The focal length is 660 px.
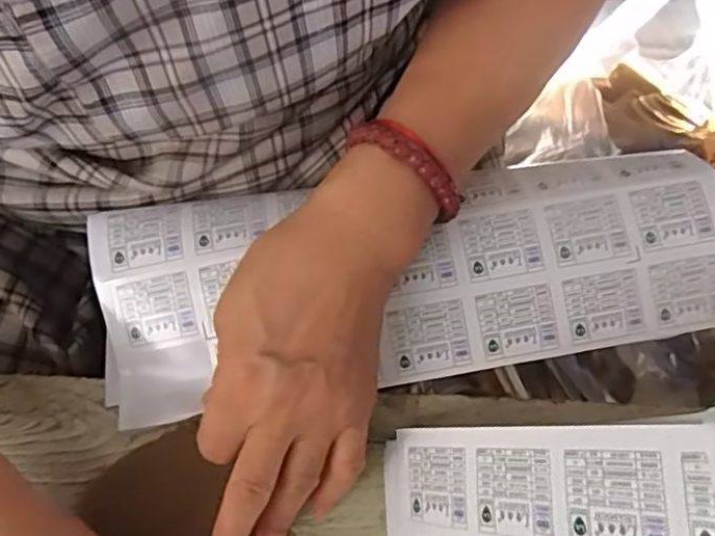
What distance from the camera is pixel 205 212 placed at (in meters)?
0.351

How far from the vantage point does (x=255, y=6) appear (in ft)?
0.777

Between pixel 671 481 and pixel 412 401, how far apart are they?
151 millimetres

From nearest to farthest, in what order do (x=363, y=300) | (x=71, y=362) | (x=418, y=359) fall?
1. (x=363, y=300)
2. (x=418, y=359)
3. (x=71, y=362)

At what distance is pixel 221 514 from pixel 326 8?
0.215 m

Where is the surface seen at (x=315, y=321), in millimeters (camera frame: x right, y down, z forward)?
(-18, 22, 278)

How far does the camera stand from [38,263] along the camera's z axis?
42.4cm

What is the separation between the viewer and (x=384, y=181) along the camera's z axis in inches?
11.27

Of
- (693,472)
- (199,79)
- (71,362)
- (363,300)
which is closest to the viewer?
(693,472)

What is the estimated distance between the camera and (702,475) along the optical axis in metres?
0.203

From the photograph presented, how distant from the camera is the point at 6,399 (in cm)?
35.0

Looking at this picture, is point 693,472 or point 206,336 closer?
point 693,472

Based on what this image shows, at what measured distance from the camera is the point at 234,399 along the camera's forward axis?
0.901 ft

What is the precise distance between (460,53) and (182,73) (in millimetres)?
132

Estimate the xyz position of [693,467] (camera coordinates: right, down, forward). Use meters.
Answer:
(0.104, 0.062, 0.205)

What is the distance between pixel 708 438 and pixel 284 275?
0.539 ft

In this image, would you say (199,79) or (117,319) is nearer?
(199,79)

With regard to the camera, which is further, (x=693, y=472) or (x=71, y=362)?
(x=71, y=362)

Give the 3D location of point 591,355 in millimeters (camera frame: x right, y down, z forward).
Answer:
(223, 84, 634)

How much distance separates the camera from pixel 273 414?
0.274 metres

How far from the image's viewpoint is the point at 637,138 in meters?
0.819

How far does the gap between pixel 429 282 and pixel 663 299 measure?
0.121 metres

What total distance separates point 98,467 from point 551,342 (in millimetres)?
239
